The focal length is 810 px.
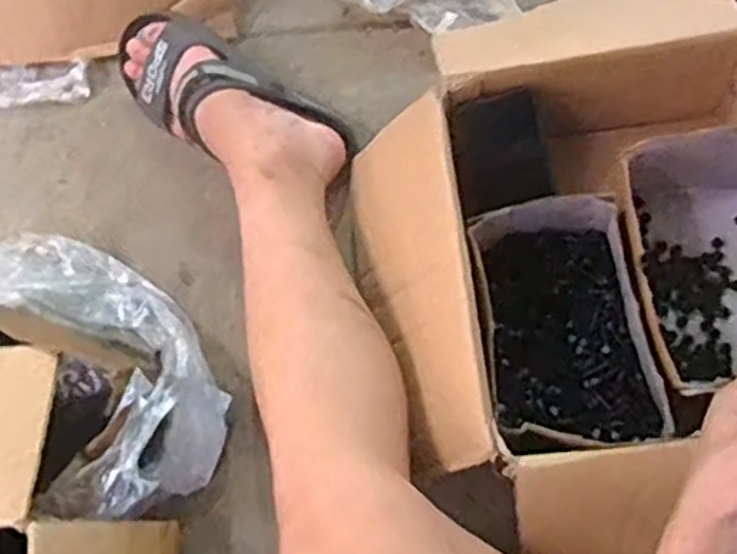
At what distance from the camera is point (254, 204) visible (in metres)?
0.681

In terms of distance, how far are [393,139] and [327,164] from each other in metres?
0.070

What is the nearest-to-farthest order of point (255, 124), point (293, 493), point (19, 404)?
point (293, 493), point (19, 404), point (255, 124)

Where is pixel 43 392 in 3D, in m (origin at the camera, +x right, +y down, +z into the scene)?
(-0.252, 0.089, 0.655)

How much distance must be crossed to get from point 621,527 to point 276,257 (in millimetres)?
321

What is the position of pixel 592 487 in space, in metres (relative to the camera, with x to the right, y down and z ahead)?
(0.156, 0.145, 0.559)

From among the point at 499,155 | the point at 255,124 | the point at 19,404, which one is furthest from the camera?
the point at 499,155

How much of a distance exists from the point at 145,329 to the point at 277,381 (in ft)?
0.734

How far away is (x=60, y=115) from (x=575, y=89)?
1.725ft

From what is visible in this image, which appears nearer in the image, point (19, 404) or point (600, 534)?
point (600, 534)

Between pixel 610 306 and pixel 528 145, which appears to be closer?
pixel 610 306

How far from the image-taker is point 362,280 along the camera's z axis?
72.7cm

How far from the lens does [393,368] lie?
64.9 centimetres

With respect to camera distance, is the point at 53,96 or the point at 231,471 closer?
the point at 231,471

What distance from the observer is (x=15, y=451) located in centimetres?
63.0

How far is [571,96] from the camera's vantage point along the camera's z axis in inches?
27.10

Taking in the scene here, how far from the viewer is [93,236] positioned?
81.1 centimetres

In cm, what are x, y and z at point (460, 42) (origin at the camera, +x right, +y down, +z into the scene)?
(8.5, -21.6, 72.4)

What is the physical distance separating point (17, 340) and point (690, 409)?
0.536 metres

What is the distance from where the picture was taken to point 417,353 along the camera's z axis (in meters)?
0.647

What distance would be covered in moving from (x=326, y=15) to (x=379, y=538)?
0.564m

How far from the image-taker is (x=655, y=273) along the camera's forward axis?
71.2cm

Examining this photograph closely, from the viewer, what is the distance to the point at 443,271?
635 mm
